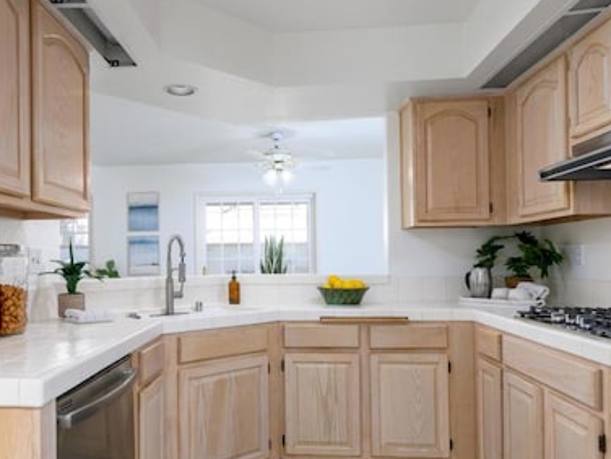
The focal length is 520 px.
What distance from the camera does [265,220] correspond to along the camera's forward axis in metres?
6.55

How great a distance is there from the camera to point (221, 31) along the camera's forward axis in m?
2.51

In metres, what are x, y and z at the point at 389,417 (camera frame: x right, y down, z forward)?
(0.41, 0.95, 2.63)

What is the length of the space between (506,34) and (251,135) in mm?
2964

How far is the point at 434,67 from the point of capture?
2.76 metres

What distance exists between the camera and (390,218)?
3.25m

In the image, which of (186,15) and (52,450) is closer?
(52,450)

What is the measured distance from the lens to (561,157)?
2.42 metres

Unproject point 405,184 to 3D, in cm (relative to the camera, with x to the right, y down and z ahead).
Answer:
(56, -25, 314)

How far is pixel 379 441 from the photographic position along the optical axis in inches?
103

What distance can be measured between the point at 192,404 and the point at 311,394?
0.67m

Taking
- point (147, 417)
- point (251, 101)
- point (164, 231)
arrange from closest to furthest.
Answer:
point (147, 417) < point (251, 101) < point (164, 231)

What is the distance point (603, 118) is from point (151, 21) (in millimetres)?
1772

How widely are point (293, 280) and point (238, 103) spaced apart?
1080 mm

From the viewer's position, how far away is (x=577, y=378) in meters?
1.75

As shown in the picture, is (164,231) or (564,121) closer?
(564,121)

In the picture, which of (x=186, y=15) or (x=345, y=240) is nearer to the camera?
(x=186, y=15)

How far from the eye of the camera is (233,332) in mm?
2422

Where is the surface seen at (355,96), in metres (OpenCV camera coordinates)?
(0.25, -0.71, 2.99)

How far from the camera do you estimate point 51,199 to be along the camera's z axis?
5.64 ft

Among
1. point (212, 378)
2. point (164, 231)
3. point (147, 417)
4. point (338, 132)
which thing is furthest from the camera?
point (164, 231)

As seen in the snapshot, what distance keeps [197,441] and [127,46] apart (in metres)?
1.73

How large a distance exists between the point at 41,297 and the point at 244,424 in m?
1.12
